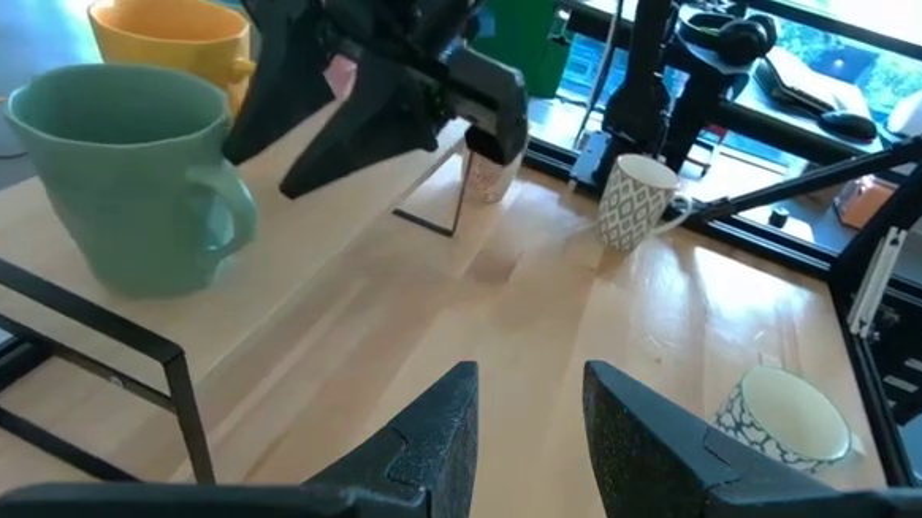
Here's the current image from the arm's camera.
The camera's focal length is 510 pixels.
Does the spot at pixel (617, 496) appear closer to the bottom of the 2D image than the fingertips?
Yes.
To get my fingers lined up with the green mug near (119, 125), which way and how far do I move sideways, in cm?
Just about 20.5 centimetres left.
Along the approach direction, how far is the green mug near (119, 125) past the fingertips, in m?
0.189 metres from the fingertips.
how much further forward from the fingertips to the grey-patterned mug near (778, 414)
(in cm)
It's 26.3 centimetres.
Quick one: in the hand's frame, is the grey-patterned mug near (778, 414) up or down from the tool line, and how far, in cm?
You'd move 18.3 centimetres down.
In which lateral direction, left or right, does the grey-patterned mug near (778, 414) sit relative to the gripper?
Right, that's it.
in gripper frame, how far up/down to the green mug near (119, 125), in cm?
You'd move 4.6 centimetres up.
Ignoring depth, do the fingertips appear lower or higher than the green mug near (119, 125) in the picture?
In the picture, the fingertips appear lower than the green mug near (119, 125).
